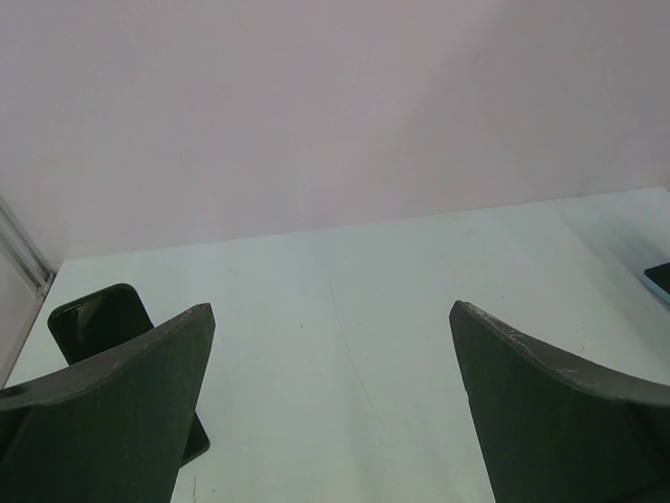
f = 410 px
I'd like the distance from the camera to the dark phone stand seen at column 199, row 442. Use a full sentence.
Answer: The depth of the dark phone stand seen at column 199, row 442 is 44.2 cm.
Find the depth of the black phone seen at column 110, row 316. Use a full sentence.
Answer: The distance from the camera to the black phone seen at column 110, row 316 is 37.3 cm.
Should the TCP slide left or right to align with the dark phone stand seen at column 199, row 442? Use a full sentence.
Answer: Relative to the end effector, the dark phone stand seen at column 199, row 442 falls on the left.
With respect to the gripper, is the black phone seen at column 110, row 316 located on the left or on the right? Use a full sentence.
Answer: Relative to my fingers, the black phone seen at column 110, row 316 is on my left.
